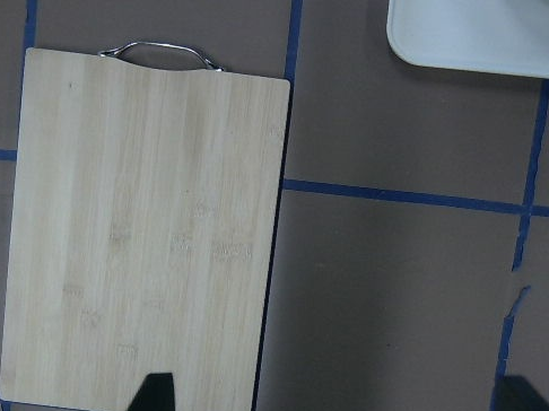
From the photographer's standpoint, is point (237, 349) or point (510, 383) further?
point (237, 349)

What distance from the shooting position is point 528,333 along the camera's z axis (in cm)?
50.4

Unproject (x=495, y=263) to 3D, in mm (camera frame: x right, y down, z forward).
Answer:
(212, 56, 499)

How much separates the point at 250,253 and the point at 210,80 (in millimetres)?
165

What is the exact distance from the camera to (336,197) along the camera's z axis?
498mm

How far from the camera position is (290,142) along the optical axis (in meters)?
0.494

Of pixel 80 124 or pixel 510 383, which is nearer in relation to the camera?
pixel 510 383

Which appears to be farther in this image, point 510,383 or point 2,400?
point 2,400

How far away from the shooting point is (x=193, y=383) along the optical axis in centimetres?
50.4

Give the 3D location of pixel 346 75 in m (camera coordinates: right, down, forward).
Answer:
(0.067, -0.121, 0.489)

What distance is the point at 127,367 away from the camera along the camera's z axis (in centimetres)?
50.3

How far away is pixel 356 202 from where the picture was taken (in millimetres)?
498

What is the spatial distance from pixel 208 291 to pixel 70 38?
0.876ft

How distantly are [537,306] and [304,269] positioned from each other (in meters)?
0.228

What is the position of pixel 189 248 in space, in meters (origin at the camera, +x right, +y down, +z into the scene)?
(-0.081, 0.041, 0.496)

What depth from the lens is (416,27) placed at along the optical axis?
482mm

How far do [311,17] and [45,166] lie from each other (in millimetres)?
282

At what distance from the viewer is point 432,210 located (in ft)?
1.631

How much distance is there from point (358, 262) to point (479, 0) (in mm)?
265

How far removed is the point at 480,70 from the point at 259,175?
0.226 metres

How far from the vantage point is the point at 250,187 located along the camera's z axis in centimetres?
49.3
